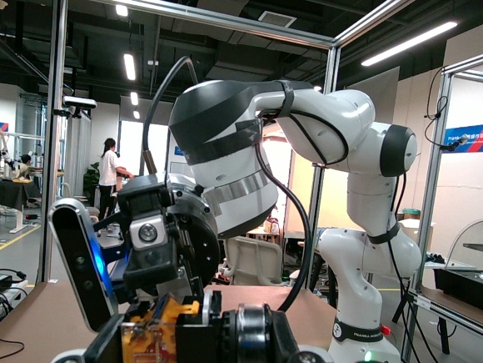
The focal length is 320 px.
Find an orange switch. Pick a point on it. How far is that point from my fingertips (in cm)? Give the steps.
Where the fingertips would meet: at (198, 326), depth ≈ 16.4 cm
Orange switch: at (152, 349), depth ≈ 13.7 cm
Forward = object depth - fingertip depth = 13.7 - 16.4 = -2.7 cm
Right of the fingertips ≈ -1.8 cm
Down from the fingertips ≈ 0.0 cm
Total distance = sqrt(forward^2 + right^2 + down^2) = sqrt((-2.7)^2 + (-1.8)^2 + 0.0^2) = 3.2 cm
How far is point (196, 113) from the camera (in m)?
0.37
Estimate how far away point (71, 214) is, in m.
0.21
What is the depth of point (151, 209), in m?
0.24
